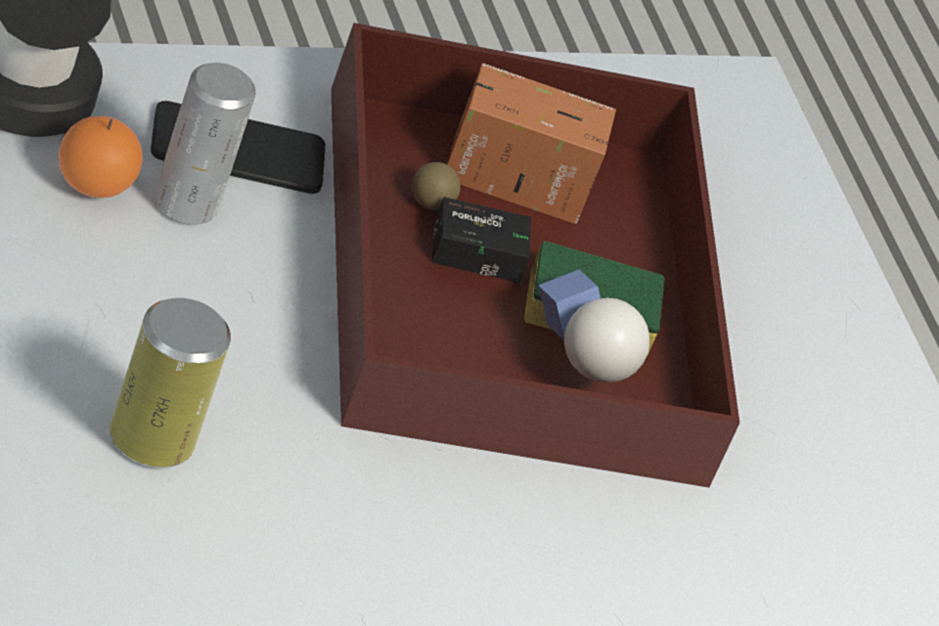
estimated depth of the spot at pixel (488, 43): 462 centimeters.
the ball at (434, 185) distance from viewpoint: 311 centimeters.
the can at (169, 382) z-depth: 277 centimeters.
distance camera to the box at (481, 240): 308 centimeters.
